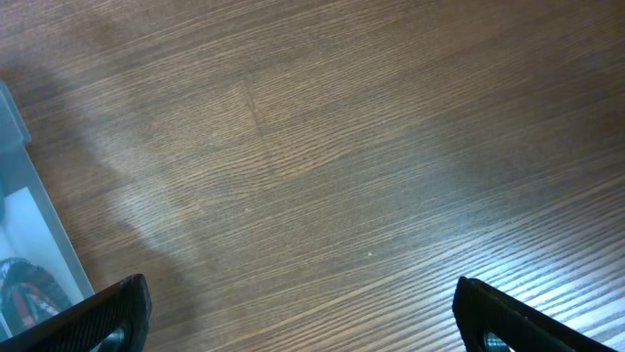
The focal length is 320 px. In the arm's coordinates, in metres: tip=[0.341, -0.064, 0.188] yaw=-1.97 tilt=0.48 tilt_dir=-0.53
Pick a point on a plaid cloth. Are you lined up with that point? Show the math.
Plaid cloth: pixel (33, 297)
Going straight down, the gripper lands at: (296, 222)
Error right in the picture ≈ -0.201 m
Error up in the picture ≈ -0.054 m
Picture right, in the arm's axes = (cos(yaw), sin(yaw)) = (cos(-1.97), sin(-1.97)) = (-0.389, -0.921)
Picture up, in the arm's axes = (-sin(yaw), cos(yaw)) = (0.921, -0.389)
Move = error right * picture right + error up * picture up = -0.201 * (-0.389, -0.921) + (-0.054) * (0.921, -0.389) = (0.028, 0.206) m
New position = tip + move = (0.341, -0.064) + (0.028, 0.206) = (0.369, 0.142) m
Distance to move = sqrt(0.028^2 + 0.206^2) = 0.208 m
Lined up (within 0.02 m)? 0.208 >= 0.02, so no
